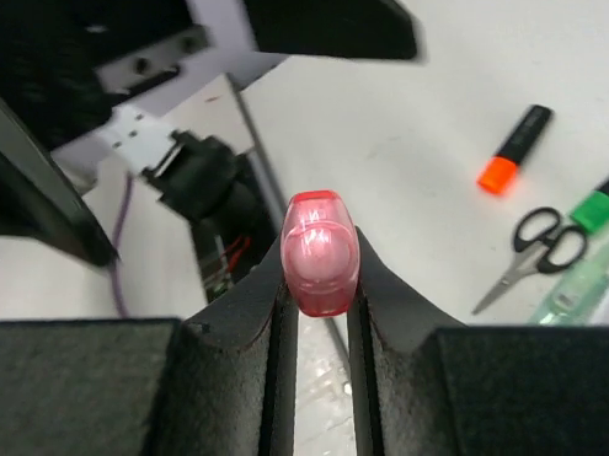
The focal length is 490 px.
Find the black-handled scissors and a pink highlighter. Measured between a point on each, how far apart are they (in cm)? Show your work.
Black-handled scissors: at (537, 250), depth ≈ 41.7 cm
Pink highlighter: at (320, 253), depth ≈ 10.7 cm
Gap in the image plane ≈ 19.0 cm
Depth gap = 41.7 − 10.7 = 31.0 cm
Distance = √(gap in the image plane² + depth gap²) = √(19.0² + 31.0²) = 36.4 cm
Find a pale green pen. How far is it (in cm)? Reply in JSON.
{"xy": [589, 278], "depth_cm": 37.9}
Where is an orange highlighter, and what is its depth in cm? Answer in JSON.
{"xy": [516, 149], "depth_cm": 46.5}
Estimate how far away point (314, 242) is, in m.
0.108
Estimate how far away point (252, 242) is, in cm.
55.5
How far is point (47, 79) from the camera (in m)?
0.139
